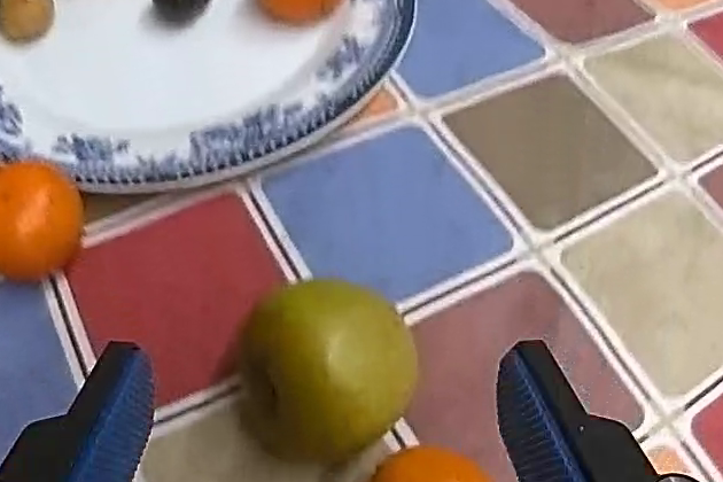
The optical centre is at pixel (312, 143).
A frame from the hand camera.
- Give the position of the green pear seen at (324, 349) in the camera frame (x right, y down, z forward), in cm.
= (0.0, 4.5, 16.7)
